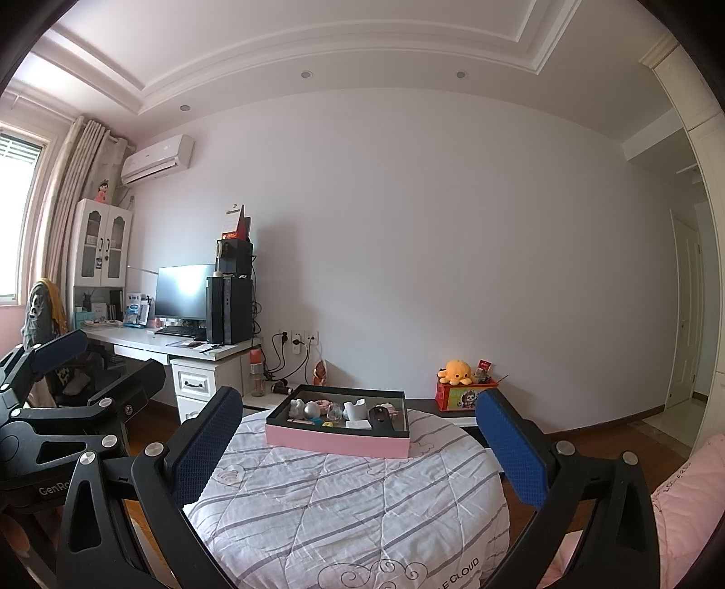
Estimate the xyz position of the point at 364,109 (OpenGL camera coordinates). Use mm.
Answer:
(52, 1427, -1615)

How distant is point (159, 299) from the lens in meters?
1.61

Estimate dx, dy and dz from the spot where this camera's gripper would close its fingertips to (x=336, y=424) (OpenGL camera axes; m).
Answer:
(-0.047, -0.225, -0.476)

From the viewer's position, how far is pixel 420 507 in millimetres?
319

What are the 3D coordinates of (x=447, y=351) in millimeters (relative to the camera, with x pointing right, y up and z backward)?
(544, -245, -1599)

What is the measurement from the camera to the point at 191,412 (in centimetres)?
119.6

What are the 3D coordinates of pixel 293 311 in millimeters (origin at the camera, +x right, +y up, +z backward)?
(-387, -2, -1683)

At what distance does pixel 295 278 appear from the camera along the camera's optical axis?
1678mm

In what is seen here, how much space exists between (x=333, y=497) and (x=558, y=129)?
264.8 cm

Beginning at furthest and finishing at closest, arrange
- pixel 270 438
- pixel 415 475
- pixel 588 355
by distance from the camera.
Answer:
1. pixel 588 355
2. pixel 270 438
3. pixel 415 475

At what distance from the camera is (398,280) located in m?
1.62

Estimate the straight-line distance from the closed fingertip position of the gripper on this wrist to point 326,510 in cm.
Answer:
30.9

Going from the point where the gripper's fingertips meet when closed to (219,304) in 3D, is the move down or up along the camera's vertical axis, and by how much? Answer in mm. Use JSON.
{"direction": "up", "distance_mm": 69}

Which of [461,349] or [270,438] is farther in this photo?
[461,349]

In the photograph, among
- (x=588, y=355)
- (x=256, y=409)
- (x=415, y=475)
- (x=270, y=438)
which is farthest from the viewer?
(x=588, y=355)

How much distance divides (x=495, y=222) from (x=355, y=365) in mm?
1260

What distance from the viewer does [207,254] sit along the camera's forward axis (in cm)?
174.3

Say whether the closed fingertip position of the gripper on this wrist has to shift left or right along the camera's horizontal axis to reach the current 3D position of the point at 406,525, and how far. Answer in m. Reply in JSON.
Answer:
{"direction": "right", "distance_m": 0.063}

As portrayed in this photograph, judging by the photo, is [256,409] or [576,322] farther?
[576,322]

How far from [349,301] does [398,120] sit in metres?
1.31

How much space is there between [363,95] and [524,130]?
1.24 m

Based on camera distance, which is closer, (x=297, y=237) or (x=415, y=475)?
(x=415, y=475)

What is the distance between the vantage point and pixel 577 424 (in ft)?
4.93

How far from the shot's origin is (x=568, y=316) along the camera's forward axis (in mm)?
1510

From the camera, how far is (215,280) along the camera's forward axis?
4.458 feet

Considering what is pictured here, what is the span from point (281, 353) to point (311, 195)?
1.02 meters

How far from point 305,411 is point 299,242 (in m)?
1.28
